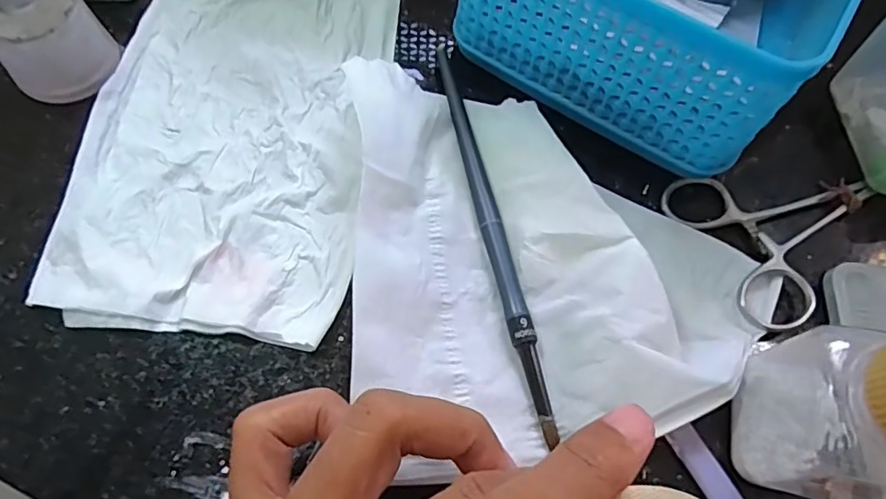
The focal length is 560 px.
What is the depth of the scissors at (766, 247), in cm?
21.1
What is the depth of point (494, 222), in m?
0.205
